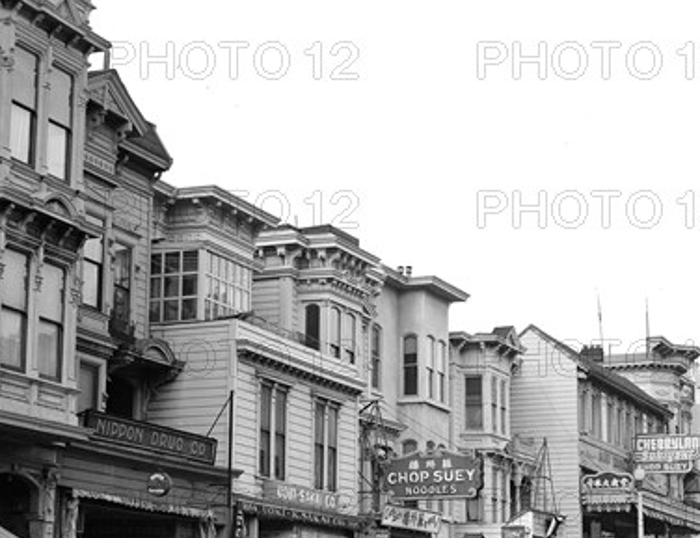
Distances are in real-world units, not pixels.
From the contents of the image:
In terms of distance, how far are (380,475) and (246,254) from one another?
971cm

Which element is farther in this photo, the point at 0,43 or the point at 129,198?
the point at 129,198

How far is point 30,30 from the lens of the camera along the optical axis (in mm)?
30845

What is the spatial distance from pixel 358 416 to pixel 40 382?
19027 millimetres

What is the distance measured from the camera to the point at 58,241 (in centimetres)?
3124

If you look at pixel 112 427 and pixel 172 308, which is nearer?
pixel 112 427

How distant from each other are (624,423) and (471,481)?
3374 centimetres

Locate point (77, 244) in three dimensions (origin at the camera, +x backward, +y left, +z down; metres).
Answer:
(-31.94, 5.90, -0.53)

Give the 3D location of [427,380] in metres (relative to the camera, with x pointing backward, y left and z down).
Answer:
(-54.38, -2.83, 4.09)

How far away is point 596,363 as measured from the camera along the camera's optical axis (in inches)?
2895

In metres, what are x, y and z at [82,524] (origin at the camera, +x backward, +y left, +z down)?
(-32.76, 5.96, 5.69)

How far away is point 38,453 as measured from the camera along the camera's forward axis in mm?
30781

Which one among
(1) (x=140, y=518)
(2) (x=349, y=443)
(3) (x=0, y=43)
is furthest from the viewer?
(2) (x=349, y=443)

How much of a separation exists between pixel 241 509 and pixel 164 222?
853 cm

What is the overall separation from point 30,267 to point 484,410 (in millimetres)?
32114

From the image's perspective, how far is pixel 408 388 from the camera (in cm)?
5406

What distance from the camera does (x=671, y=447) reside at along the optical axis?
60.0 m

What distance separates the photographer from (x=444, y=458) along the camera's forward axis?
147 ft

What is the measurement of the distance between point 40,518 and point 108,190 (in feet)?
33.7

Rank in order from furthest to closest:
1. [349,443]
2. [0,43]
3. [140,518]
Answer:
[349,443] > [140,518] > [0,43]

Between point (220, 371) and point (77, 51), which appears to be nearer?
point (77, 51)

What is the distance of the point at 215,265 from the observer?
4224 centimetres

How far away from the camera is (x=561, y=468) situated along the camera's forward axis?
66.8m
